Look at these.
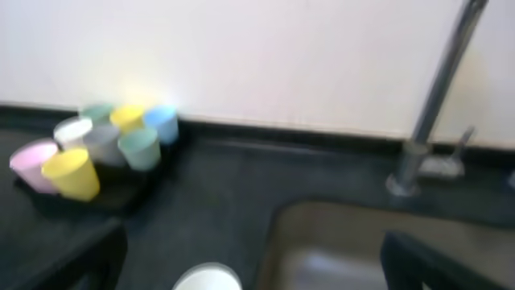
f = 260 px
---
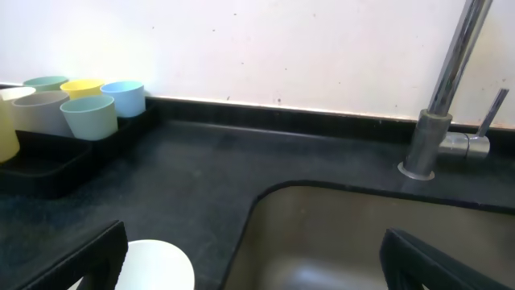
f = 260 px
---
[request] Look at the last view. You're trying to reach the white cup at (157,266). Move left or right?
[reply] Left.
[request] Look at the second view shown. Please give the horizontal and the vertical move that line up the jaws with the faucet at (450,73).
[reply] 9 inches right, then 0 inches up.
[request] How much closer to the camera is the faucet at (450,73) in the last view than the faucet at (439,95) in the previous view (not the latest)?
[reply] 2 inches.
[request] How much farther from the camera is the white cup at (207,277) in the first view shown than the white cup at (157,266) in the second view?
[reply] 5 inches.
